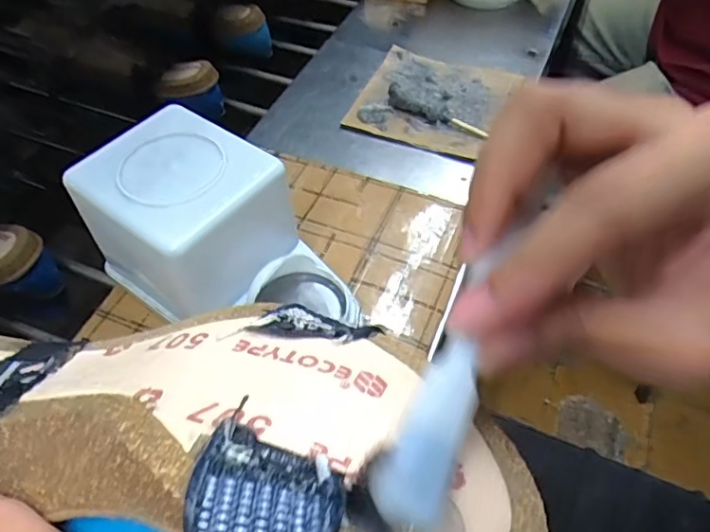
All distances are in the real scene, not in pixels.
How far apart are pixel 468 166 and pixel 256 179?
230 millimetres

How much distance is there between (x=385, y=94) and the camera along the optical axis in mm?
566

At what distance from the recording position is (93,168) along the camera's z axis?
1.125 ft

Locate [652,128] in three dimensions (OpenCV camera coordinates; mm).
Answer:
(81, -38, 154)

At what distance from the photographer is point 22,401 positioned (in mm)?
172

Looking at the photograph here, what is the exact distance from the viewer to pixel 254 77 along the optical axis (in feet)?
2.231

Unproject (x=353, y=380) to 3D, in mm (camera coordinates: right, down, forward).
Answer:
(-1, 32, 156)

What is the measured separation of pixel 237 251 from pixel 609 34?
820mm

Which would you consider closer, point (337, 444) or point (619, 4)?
point (337, 444)

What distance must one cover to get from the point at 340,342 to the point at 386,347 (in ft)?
0.049

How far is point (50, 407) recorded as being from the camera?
0.164 metres

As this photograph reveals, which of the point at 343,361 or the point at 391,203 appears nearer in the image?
the point at 343,361

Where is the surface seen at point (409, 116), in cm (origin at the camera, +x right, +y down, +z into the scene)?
(5.3, -14.3, 53.8)

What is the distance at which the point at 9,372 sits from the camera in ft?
0.623

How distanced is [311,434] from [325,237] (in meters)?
0.315

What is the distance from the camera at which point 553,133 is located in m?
0.148

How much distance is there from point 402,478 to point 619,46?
98.0cm

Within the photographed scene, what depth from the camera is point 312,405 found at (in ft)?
0.476

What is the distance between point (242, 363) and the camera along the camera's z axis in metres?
0.161

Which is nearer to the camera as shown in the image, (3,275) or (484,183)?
(484,183)

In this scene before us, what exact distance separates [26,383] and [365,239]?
11.42 inches

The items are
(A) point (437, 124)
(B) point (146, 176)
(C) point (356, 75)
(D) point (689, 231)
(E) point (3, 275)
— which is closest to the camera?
(D) point (689, 231)

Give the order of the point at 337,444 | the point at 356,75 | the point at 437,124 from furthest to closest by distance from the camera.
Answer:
the point at 356,75 > the point at 437,124 > the point at 337,444
